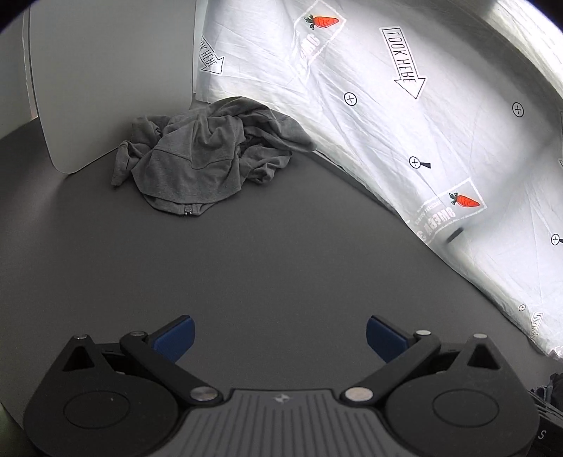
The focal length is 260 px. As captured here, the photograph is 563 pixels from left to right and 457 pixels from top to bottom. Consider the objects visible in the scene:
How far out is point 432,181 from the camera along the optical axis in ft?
1.688

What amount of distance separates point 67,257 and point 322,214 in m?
0.426

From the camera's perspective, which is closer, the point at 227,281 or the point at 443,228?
the point at 227,281

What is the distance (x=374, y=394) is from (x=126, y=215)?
39.1cm

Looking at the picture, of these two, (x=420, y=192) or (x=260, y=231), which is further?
(x=420, y=192)

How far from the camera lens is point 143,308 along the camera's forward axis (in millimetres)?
282

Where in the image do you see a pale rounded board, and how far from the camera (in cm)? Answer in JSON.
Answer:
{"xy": [102, 70], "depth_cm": 29.4}

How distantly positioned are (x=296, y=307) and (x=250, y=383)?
0.118 metres

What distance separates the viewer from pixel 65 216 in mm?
301

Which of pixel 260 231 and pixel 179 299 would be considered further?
pixel 260 231

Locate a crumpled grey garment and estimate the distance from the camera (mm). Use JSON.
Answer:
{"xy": [208, 158], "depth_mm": 429}

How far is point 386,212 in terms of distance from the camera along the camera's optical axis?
549 millimetres

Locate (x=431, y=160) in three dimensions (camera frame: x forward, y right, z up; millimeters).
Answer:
(484, 330, 210)

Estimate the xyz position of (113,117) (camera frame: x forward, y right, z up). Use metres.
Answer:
(0.383, -0.323, 0.268)

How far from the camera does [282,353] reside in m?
0.309

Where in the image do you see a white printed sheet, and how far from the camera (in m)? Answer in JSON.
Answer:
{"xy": [404, 116], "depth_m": 0.452}

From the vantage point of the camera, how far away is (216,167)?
0.435 metres

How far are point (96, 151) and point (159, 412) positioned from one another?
525mm

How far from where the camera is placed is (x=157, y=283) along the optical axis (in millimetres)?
306

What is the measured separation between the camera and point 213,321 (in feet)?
0.999
